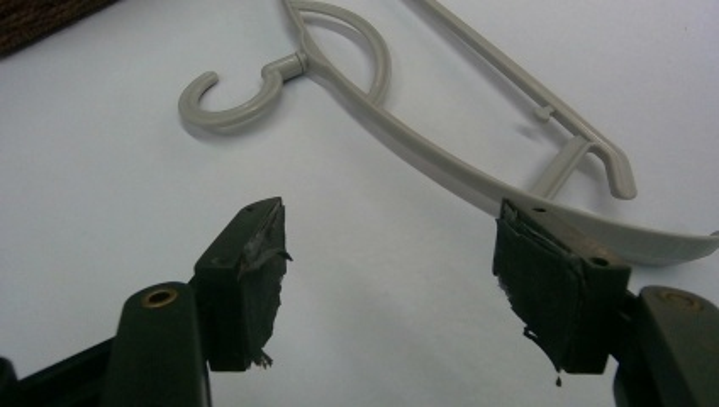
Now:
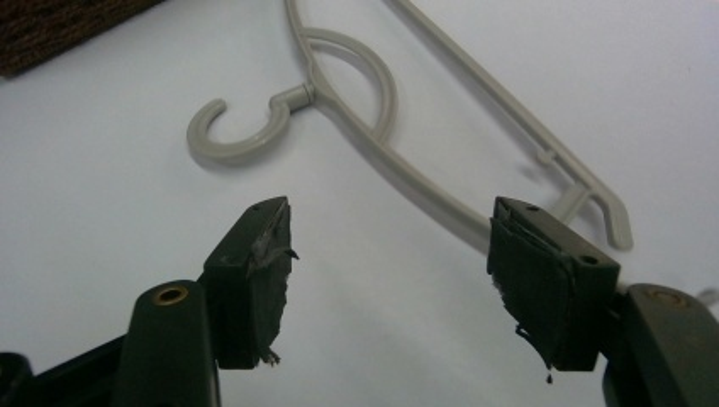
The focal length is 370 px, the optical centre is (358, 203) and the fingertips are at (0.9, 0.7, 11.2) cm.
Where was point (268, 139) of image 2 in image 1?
[261, 106]
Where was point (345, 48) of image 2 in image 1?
[337, 19]
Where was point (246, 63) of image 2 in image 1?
[238, 37]
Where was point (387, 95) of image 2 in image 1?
[380, 61]
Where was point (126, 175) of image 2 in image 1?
[117, 148]
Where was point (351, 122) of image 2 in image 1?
[346, 88]
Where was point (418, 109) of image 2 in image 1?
[412, 74]
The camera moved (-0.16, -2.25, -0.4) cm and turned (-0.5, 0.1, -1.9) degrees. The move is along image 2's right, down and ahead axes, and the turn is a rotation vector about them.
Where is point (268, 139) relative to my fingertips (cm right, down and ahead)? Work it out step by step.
Same point in image 1: (261, 106)
Lens distortion: small
With the camera's turn undone = (261, 106) rotated by (0.5, -0.1, 1.9) degrees = (263, 99)
Disparity in y = 99 − 139 = -40 px
Pixels from centre = 99 − 203 = -104 px
Depth = (focal length × move down − pixels from centre × move ahead) / disparity = (370 × (-2.25) − (-104) × (-0.4)) / (-40) = (-832.5 − 41.6) / (-40) = -874.1 / (-40) = 21.9 cm
Right of the camera = (x − centre x) × depth / focal length = (268 − 358) × 21.9 / 370 = -5.3 cm
Down from the camera = (y − centre y) × depth / focal length = (139 − 203) × 21.9 / 370 = -3.8 cm
From the fingertips = (right, down, depth) − fingertips = (-5.3, -3.8, 21.9) − (0.9, 0.7, 11.2) = (-6.2, -4.5, 10.7) cm
Would closing now pinch that exact spot? no
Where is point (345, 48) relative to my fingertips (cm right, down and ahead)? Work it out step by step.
Same point in image 1: (337, 19)
Lens distortion: small
With the camera's turn undone = (337, 19) rotated by (0.5, -0.1, 1.9) degrees = (342, 14)
Disparity in y = 14 − 48 = -34 px
Pixels from centre = 14 − 203 = -189 px
Depth = (focal length × move down − pixels from centre × move ahead) / disparity = (370 × (-2.25) − (-189) × (-0.4)) / (-34) = (-832.5 − 75.6) / (-34) = -908.1 / (-34) = 26.7 cm
Right of the camera = (x − centre x) × depth / focal length = (345 − 358) × 26.7 / 370 = -0.9 cm
Down from the camera = (y − centre y) × depth / focal length = (48 − 203) × 26.7 / 370 = -11.2 cm
From the fingertips = (right, down, depth) − fingertips = (-0.9, -11.2, 26.7) − (0.9, 0.7, 11.2) = (-1.8, -11.9, 15.5) cm
Would closing now pinch that exact spot? no
